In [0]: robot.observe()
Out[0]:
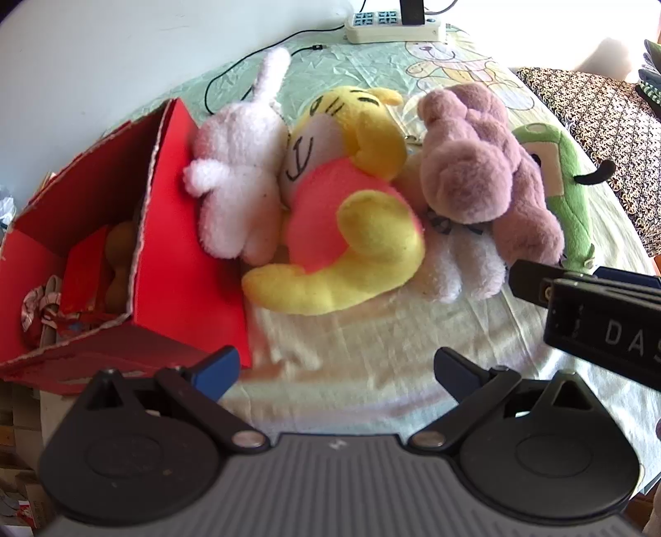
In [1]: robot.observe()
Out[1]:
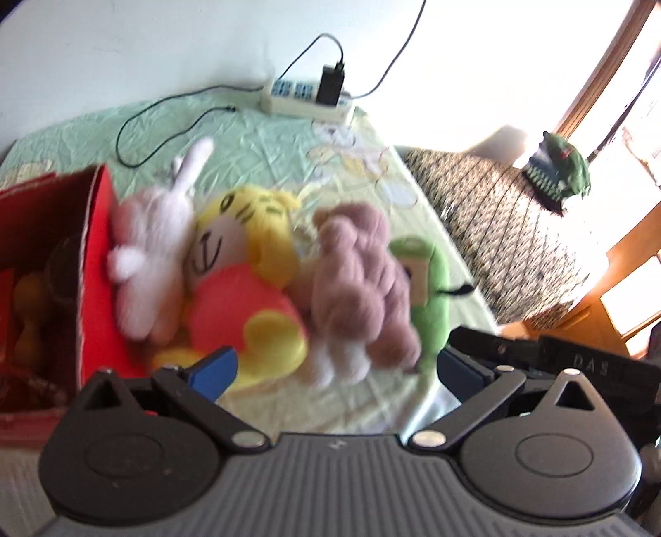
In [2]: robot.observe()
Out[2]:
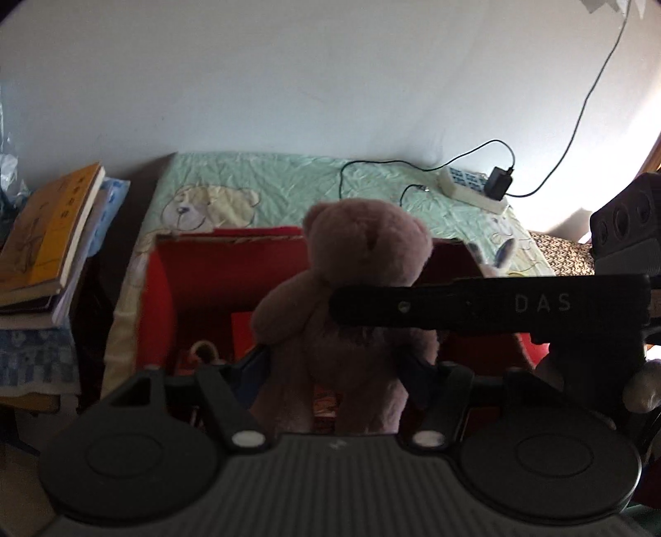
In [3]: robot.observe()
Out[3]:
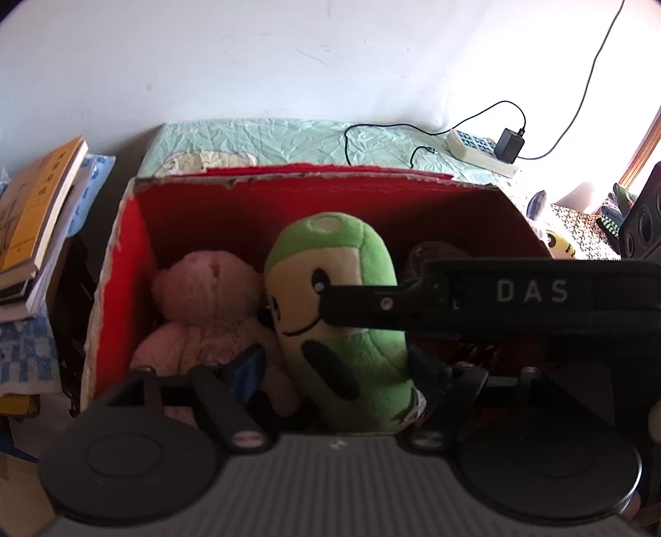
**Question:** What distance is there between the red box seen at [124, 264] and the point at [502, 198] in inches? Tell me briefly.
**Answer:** My estimate is 11.1 inches.

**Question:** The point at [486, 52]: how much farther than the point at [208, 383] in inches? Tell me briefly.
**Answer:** 15.1 inches behind.

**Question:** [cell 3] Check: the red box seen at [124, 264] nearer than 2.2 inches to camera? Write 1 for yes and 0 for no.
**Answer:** 0

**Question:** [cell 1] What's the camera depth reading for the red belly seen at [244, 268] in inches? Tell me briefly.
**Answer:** That's 8.6 inches.

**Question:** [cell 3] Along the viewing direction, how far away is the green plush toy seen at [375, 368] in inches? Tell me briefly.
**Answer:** The green plush toy seen at [375, 368] sits about 5.4 inches away.

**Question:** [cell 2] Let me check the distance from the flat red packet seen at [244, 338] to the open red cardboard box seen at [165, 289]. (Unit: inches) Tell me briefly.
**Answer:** Around 3.3 inches.

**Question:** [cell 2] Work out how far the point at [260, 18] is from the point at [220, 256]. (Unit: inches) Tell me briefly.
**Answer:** Close to 16.5 inches.

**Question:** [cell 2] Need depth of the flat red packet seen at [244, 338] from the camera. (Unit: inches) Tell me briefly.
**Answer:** 10.4 inches or so.

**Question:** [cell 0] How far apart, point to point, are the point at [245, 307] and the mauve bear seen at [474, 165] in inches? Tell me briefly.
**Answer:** I get 7.9 inches.

